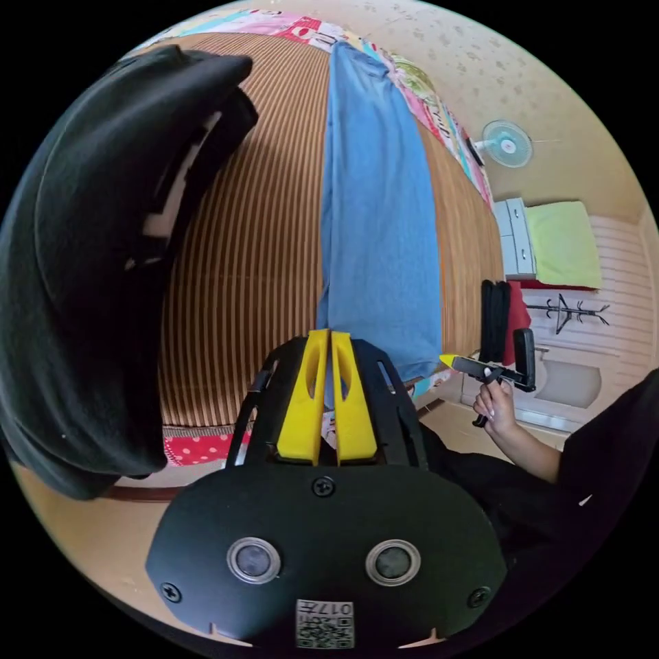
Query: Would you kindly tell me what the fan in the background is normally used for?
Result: Moving air to cool people
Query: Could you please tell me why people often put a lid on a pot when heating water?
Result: A lid traps heat, so the water boils faster.
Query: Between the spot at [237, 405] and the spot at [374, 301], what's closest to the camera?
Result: the spot at [237, 405]
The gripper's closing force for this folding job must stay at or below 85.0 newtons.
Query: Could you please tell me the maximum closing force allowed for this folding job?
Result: The maximum closing force allowed is 85.0 newtons.
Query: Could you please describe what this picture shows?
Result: A fisheye view shows a gripper over a striped brown surface with a folded blue garment and a black garment on it, while a person's hand holds another gripper at the right.
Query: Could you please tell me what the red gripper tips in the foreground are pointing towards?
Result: The gripper tips in the foreground are actually yellow, not red.
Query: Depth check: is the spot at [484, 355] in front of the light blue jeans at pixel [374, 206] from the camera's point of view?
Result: no
